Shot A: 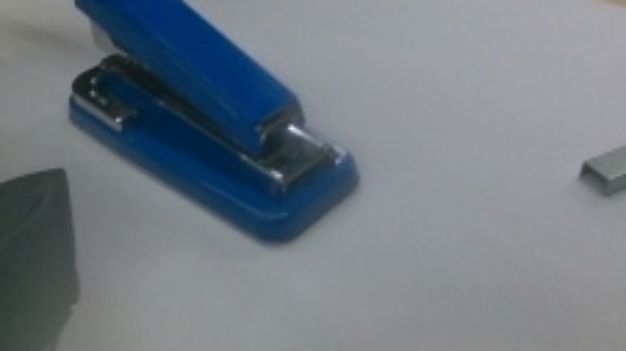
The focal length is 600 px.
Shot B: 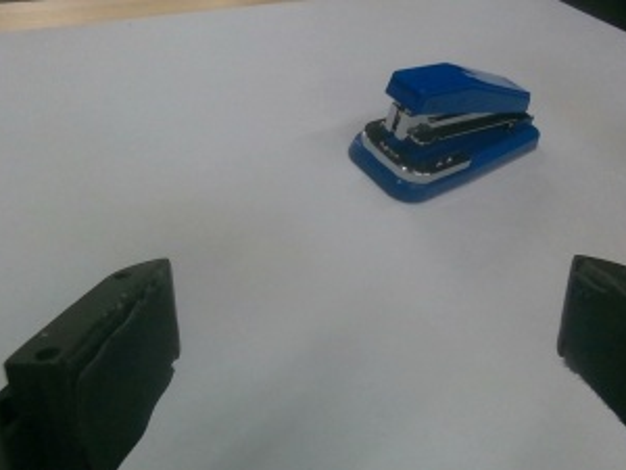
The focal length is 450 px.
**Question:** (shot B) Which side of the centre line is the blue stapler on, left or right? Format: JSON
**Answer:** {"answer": "right"}

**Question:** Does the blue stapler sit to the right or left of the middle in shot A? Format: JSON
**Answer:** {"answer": "left"}

